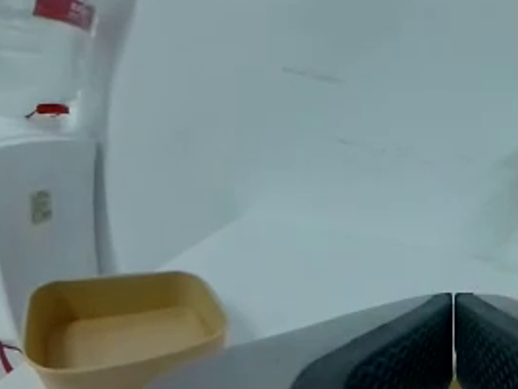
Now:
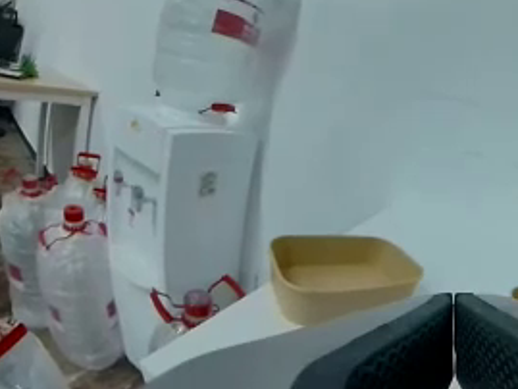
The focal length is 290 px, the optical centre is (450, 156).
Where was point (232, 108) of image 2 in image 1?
[64, 109]
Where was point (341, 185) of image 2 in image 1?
[189, 193]
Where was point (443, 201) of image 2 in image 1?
[309, 202]
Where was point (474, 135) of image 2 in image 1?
[339, 119]
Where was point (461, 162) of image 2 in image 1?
[325, 154]
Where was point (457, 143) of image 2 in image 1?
[319, 130]
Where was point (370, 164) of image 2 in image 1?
[218, 164]
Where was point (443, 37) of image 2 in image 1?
[300, 1]
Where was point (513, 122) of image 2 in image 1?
[385, 100]
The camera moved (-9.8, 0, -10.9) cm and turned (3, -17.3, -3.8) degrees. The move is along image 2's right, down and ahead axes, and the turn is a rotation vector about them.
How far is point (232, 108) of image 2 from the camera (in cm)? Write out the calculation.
Same point in image 1: (64, 109)
Lens distortion: too large to triangulate
Depth ≈ 68.5 cm
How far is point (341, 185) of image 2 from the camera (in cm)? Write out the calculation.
Same point in image 1: (189, 193)
Lens distortion: too large to triangulate
Depth ≈ 73.8 cm
